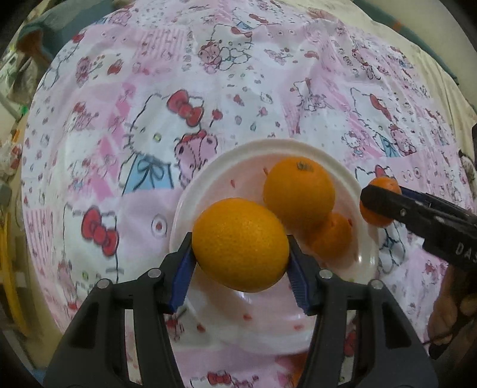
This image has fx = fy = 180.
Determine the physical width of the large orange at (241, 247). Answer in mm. 55 mm
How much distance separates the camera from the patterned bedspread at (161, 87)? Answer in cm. 19.9 cm
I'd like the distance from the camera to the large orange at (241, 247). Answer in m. 0.083 m
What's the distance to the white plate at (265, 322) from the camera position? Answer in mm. 128 mm
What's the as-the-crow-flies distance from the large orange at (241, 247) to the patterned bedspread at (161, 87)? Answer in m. 0.226 m
